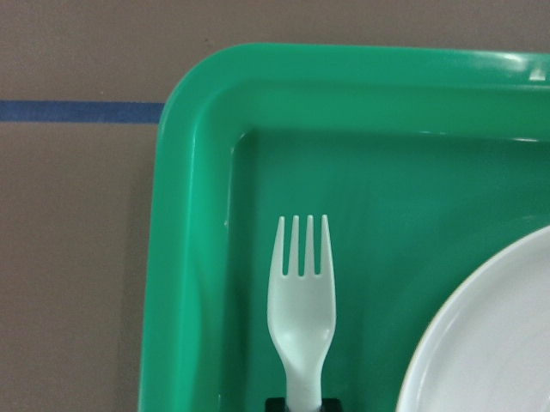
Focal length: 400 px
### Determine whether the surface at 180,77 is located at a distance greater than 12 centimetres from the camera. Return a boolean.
True

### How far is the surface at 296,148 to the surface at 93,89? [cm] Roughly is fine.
10 centimetres.

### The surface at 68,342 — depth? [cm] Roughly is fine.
19 centimetres.

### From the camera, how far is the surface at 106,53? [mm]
193 millimetres.

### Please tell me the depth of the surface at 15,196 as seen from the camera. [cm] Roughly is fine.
19 centimetres.

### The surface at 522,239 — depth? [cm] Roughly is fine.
16 centimetres.

